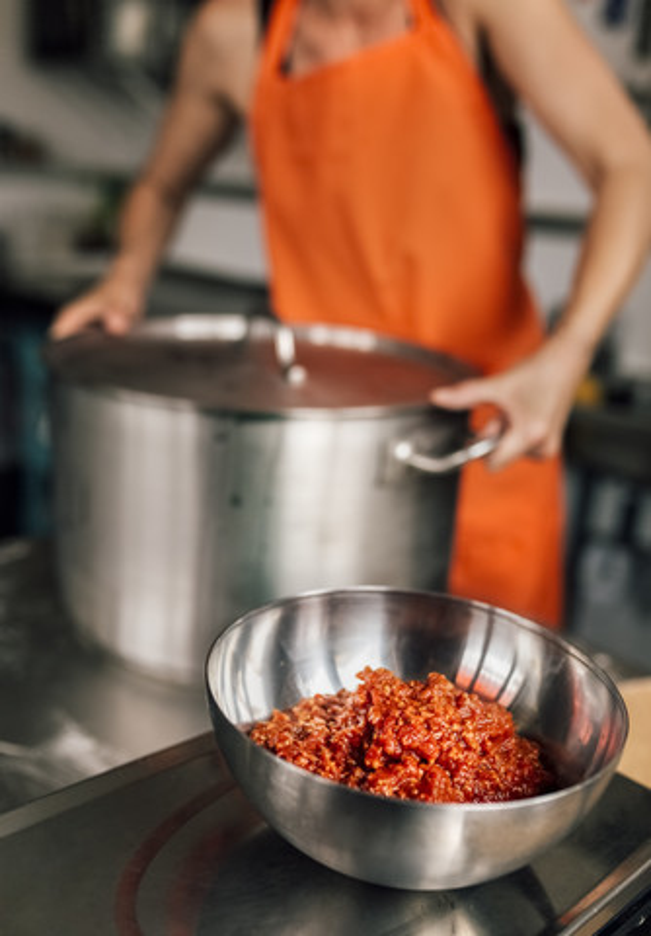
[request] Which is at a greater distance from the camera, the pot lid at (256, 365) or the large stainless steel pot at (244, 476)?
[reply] the pot lid
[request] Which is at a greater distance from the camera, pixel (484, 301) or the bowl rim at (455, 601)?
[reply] pixel (484, 301)
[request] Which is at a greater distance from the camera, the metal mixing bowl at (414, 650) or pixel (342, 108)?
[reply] pixel (342, 108)
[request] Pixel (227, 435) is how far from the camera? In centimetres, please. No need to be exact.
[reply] 113 centimetres
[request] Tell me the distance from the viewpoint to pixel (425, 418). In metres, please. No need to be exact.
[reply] 1.18 metres
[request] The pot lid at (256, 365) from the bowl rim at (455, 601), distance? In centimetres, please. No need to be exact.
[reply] 39 centimetres
